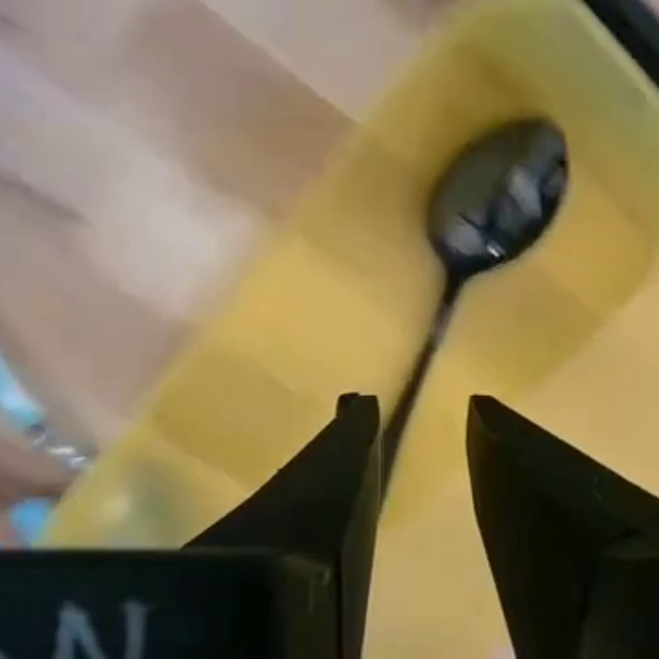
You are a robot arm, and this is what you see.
The gripper needs to line up with the dark spoon at pixel [478, 231]; what side-to-side move does that take, in cm? Round it. Reply in plain English.
Answer: Roughly 2 centimeters to the right.
Per the end effector's camera, does it need to go up or down to point at the dark spoon at pixel [478, 231]? Reply in plain English.
Answer: In the picture, up.
Advance the TCP 20 centimeters along its approach direction: would it remain short of the dark spoon at pixel [478, 231]?
Answer: no
